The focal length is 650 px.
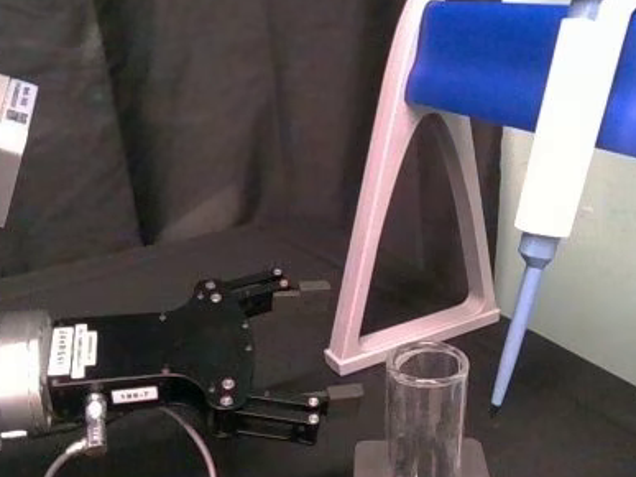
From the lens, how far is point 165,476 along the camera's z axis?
40.6 cm

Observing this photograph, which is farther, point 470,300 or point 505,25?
point 470,300

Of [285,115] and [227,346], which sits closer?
[227,346]

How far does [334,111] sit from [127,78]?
0.789ft

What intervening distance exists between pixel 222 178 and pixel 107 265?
0.17 m

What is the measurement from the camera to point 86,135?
68.5cm

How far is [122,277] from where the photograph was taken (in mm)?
685

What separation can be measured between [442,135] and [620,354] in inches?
20.37

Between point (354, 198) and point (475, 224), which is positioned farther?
point (354, 198)

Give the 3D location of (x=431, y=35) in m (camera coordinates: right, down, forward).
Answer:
(0.075, -0.134, 0.428)

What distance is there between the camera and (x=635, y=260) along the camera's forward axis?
77.5 centimetres

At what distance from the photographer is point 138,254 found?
0.74 meters

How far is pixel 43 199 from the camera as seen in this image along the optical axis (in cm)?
68.7

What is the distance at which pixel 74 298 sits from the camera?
0.65 meters

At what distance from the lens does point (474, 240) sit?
0.54 metres

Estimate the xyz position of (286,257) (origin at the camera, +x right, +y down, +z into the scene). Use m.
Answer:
(-0.033, 0.021, 0.719)

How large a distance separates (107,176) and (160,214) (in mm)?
76

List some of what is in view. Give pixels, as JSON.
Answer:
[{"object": "test tube", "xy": [428, 431]}]
